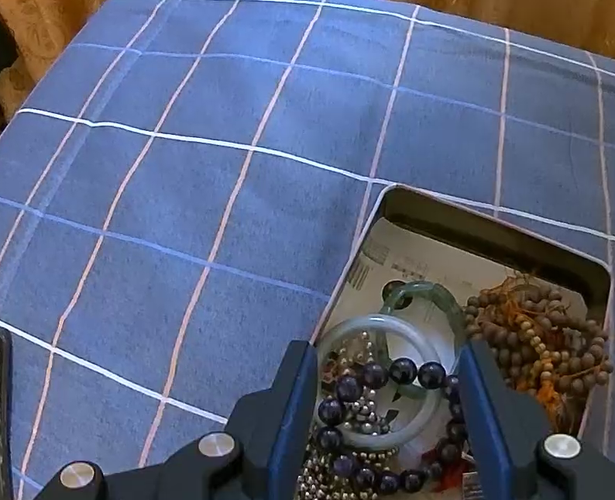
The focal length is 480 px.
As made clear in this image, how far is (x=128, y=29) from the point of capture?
43.2cm

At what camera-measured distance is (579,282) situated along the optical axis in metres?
0.26

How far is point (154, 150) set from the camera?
0.35 metres

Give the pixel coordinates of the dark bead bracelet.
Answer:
[381, 381]

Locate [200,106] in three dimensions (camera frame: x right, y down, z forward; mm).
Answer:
(-89, -114, 369)

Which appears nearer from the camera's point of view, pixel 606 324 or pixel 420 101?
pixel 606 324

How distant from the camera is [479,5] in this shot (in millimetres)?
635

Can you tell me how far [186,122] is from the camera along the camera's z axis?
14.29 inches

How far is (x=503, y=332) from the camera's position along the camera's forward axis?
0.23 m

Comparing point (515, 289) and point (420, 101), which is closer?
point (515, 289)

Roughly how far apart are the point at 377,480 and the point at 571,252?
167 millimetres

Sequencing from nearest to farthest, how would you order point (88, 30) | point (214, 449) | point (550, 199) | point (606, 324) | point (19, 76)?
point (214, 449) < point (606, 324) < point (550, 199) < point (88, 30) < point (19, 76)

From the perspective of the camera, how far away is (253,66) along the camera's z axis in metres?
0.39

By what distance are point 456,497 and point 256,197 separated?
0.23 metres

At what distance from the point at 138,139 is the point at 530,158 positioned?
0.31 meters

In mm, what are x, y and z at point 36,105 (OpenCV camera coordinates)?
(-268, -133, 393)

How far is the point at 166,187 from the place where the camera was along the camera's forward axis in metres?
0.34

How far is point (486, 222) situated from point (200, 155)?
21.0 cm
